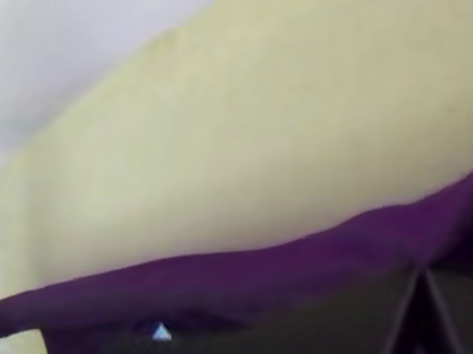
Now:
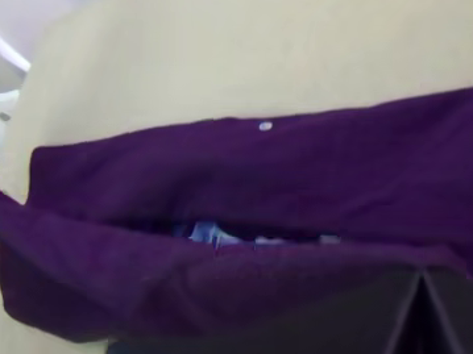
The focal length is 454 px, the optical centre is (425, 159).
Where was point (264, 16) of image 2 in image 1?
[183, 153]
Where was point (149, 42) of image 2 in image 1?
[85, 198]
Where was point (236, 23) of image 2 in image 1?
[158, 165]
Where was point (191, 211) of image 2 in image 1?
out of view
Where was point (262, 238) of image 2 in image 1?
out of view
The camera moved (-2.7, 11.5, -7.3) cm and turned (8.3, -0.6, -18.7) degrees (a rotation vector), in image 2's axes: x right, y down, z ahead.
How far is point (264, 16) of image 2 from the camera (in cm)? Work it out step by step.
In image 1: (183, 153)
Lens distortion: too large to triangulate
Estimated depth: about 38.9 cm
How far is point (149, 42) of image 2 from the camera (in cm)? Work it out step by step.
In image 1: (85, 198)
Lens distortion: too large to triangulate
Estimated depth: about 44.3 cm
